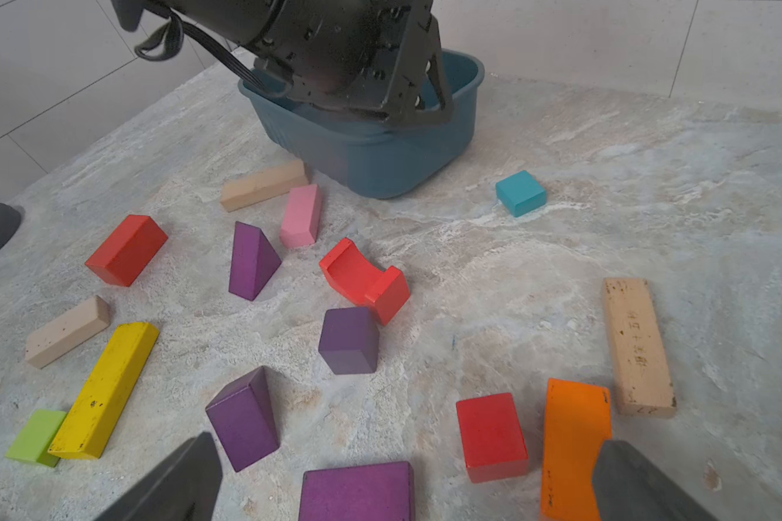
> which object is closer to the fingertips, the yellow bar or the rectangular purple wooden brick at 357,502? just the name please.
rectangular purple wooden brick
> Down or up: in the picture, where is the dark teal storage bin at 381,163 compared with the rectangular purple wooden brick at 357,502?
up
> Would getting the rectangular purple wooden brick at 357,502 to the dark teal storage bin at 381,163 involve moving it closer to the camera or farther from the camera?
farther
